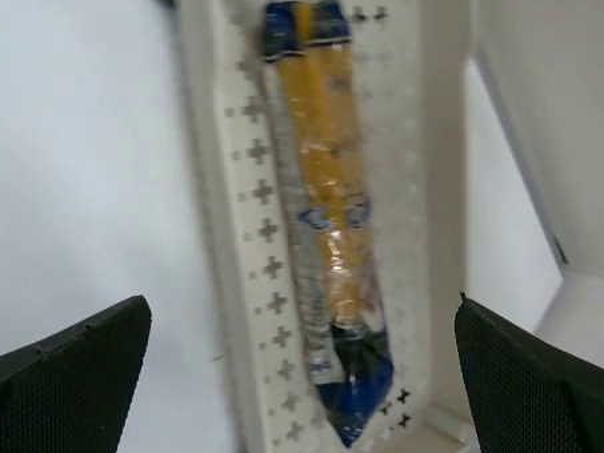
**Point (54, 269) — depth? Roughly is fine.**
0.30m

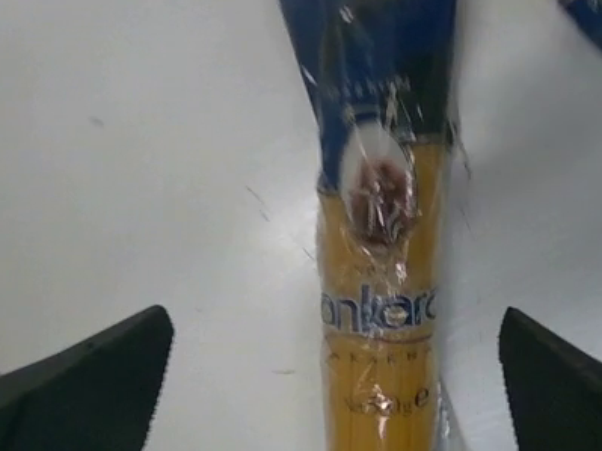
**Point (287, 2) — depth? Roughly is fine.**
0.26m

